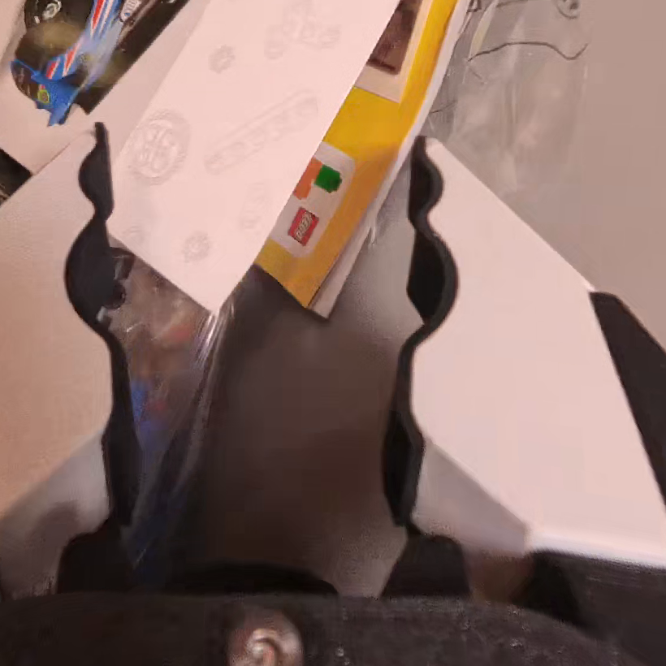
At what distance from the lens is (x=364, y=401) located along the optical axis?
7.16 inches

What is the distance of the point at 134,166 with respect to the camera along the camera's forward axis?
0.517 ft

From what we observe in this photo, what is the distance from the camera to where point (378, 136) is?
0.544 feet

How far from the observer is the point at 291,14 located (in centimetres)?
14.2

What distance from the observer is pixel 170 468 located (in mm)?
182

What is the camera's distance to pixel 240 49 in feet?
0.486

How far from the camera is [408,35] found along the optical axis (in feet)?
0.501
